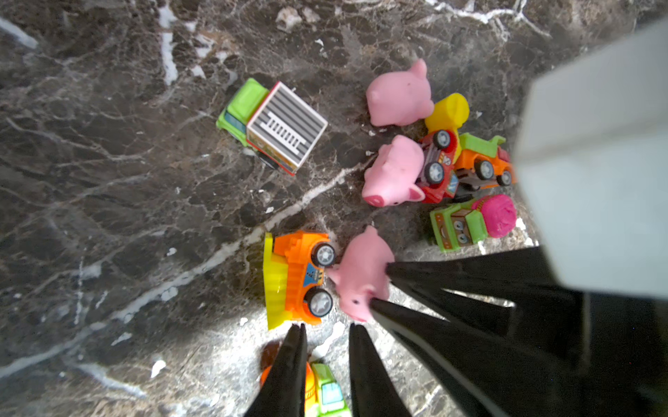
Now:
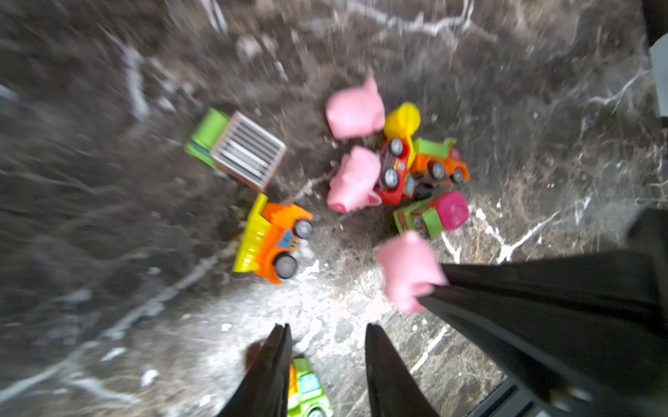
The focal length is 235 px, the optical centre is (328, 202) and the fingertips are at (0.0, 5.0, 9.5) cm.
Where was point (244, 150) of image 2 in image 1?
[283, 124]
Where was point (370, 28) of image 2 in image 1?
[417, 11]
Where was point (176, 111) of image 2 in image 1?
[208, 80]
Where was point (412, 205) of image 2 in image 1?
[451, 206]
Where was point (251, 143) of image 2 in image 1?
[291, 117]
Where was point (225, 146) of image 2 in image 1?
[263, 117]
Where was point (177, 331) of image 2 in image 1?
[190, 320]
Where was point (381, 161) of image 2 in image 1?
[425, 154]
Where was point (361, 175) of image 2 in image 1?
[404, 166]
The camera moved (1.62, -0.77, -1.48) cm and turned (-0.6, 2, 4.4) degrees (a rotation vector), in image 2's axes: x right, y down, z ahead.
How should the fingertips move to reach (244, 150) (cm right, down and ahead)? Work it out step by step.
Match in image 1: (283, 124)
Lens distortion: small
Without the rotation = (283, 124) rotated by (0.6, -2, -4.4) degrees = (268, 125)
Parallax in y = 125 - 150 = -25 px
Pixels from centre = 125 - 202 = -77 px
Depth = (focal length * move down - pixels from centre * move ahead) / parallax = (235 * (-0.77) - (-77) * (-1.48)) / (-25) = (-180.95 - 113.96) / (-25) = -294.91 / (-25) = 11.8 cm
Right of the camera ~ -4.2 cm
Down from the camera ~ -2.4 cm
Offset = (right, down, depth) - fingertips = (-4.2, -2.4, 11.8) - (0.0, 5.0, 9.5) = (-4.2, -7.4, 2.3) cm
Would closing now pinch that exact spot? no
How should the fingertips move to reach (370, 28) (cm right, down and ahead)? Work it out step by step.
Match in image 1: (417, 11)
Lens distortion: small
Without the rotation = (417, 11) rotated by (0.6, -2, -4.4) degrees = (394, 3)
Parallax in y = 3 - 28 = -25 px
Pixels from centre = 3 - 202 = -199 px
Depth = (focal length * move down - pixels from centre * move ahead) / parallax = (235 * (-0.77) - (-199) * (-1.48)) / (-25) = (-180.95 - 294.52) / (-25) = -475.47 / (-25) = 19.0 cm
Right of the camera ~ 3.4 cm
Down from the camera ~ -13.2 cm
Offset = (right, down, depth) - fingertips = (3.4, -13.2, 19.0) - (0.0, 5.0, 9.5) = (3.4, -18.2, 9.5) cm
Would closing now pinch that exact spot? no
